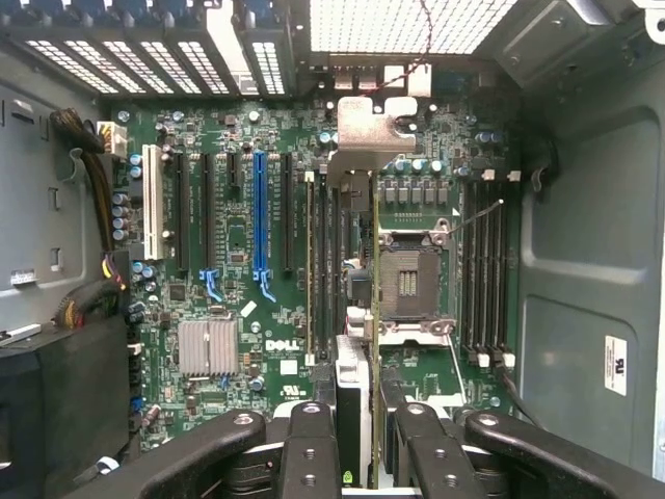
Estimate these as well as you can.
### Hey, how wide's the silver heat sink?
5 cm.

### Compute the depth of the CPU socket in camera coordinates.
32 cm.

